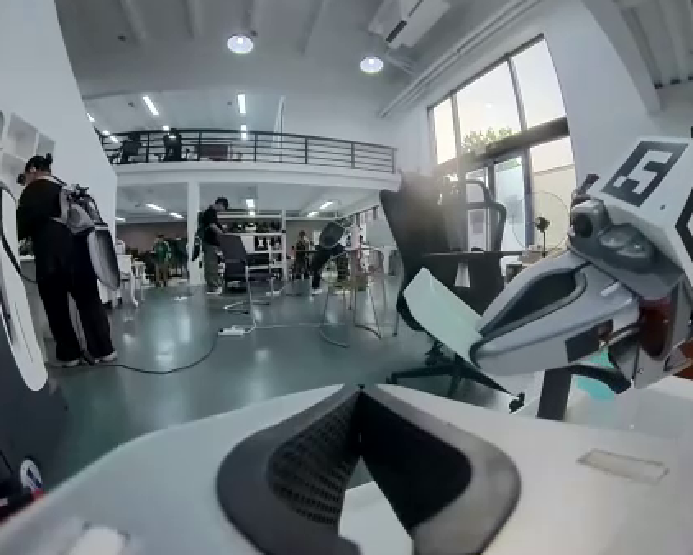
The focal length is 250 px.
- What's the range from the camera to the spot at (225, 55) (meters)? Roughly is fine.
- 4.1 meters
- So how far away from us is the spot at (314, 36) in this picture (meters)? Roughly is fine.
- 4.0 meters
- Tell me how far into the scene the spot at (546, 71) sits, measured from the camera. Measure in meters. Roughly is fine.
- 2.5 meters
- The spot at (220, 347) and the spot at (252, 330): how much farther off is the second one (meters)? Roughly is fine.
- 0.4 meters
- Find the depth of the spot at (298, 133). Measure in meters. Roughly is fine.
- 5.6 meters
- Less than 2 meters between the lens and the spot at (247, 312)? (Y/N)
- N
